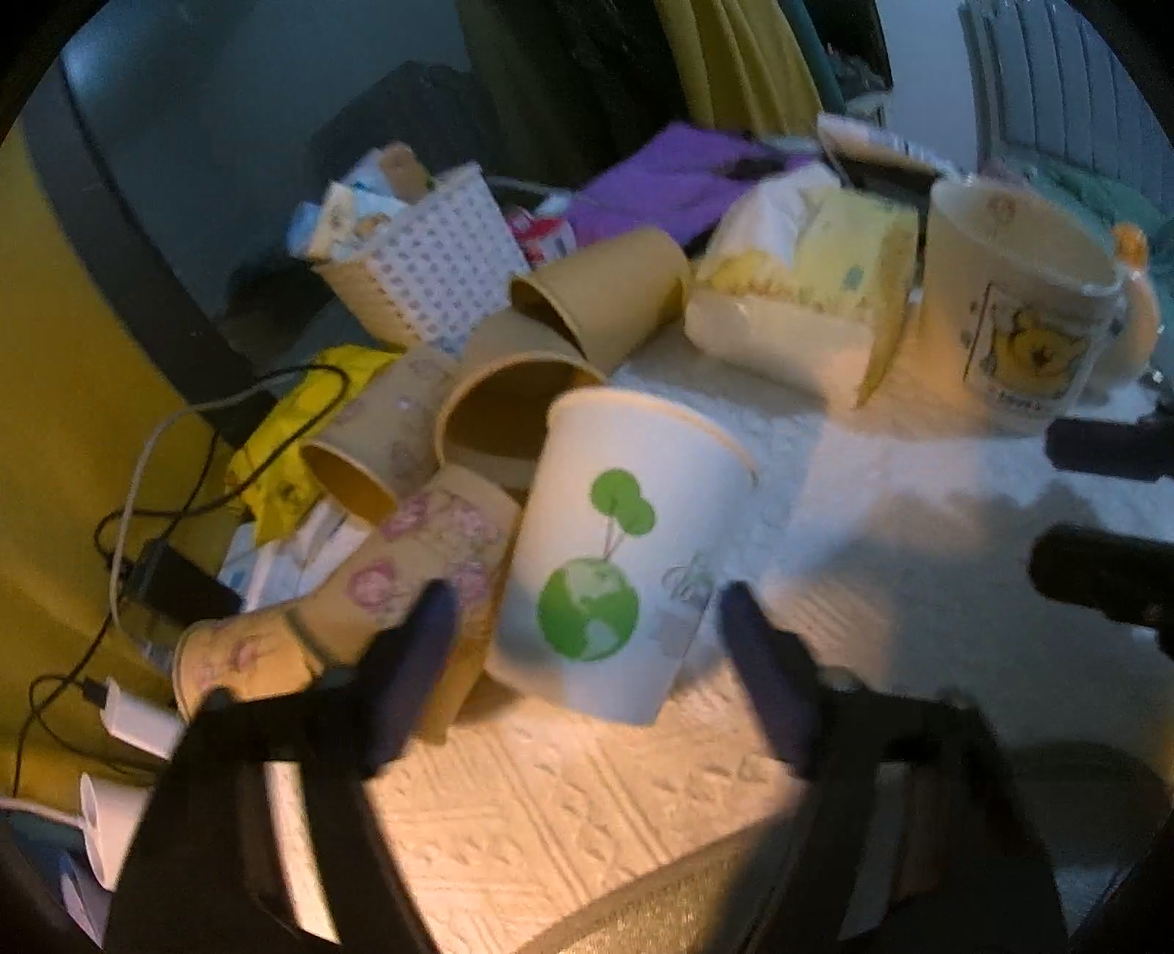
Input: Wider than 3 centimetres? I mean the paper cup near x=642, y=485. Reply YES or NO.
Output: YES.
Input: what is distance of the paper cup near x=642, y=485 to the camera
Round it.
Output: About 11 centimetres.
